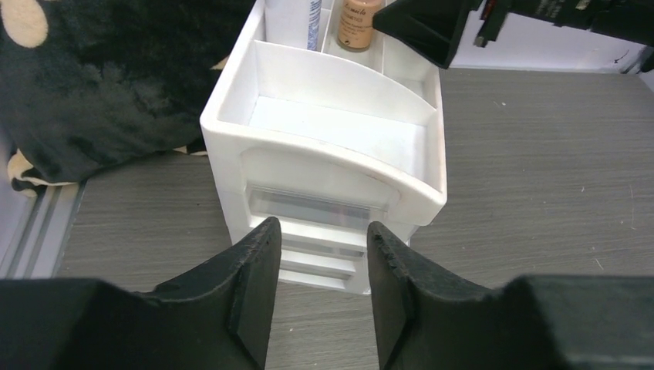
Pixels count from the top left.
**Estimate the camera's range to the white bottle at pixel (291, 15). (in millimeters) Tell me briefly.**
Maybe 246 mm.

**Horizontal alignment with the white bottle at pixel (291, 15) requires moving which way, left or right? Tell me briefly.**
Confirmed: left.

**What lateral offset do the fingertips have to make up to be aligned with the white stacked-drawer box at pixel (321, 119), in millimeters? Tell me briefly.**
2 mm to the left.

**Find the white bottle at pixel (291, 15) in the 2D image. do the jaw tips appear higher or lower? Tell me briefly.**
The jaw tips are lower in the 2D image.

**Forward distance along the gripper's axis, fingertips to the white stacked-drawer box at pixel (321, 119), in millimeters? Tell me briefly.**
Around 147 mm forward.

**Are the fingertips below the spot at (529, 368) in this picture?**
No.

